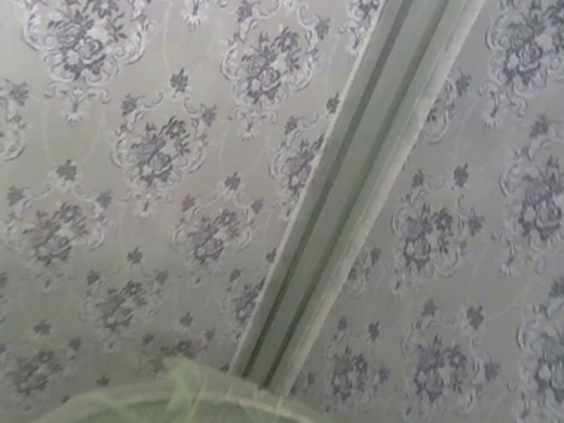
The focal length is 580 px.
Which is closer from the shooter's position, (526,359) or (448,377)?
(526,359)

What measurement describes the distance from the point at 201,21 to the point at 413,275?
21.4 centimetres

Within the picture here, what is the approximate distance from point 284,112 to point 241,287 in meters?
0.151

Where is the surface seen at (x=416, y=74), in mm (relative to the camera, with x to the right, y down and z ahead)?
(83, -85, 389)

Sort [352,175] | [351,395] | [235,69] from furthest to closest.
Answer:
[351,395], [352,175], [235,69]

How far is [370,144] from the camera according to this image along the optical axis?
408 mm

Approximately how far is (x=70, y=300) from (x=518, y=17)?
13.07 inches

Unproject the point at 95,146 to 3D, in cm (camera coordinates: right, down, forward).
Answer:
(-11.3, -4.0, 34.4)

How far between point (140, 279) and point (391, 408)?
0.669 ft

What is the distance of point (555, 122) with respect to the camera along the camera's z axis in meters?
0.331

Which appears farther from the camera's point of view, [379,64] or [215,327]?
[215,327]

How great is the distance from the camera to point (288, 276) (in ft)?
1.522

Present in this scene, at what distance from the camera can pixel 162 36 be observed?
32.9 centimetres

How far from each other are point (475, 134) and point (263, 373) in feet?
0.878

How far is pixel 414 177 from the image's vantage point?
0.407m

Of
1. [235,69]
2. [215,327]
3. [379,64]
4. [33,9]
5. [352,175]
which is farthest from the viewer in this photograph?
[215,327]

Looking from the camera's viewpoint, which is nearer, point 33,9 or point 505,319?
point 33,9

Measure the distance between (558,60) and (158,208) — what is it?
248 millimetres

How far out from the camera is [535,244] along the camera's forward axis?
0.336 m

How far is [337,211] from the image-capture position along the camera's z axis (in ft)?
1.411

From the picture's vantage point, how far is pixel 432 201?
39.5cm

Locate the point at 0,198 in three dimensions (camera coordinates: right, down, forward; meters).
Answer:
(-0.169, -0.009, 0.331)

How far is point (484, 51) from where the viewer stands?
36.8 cm
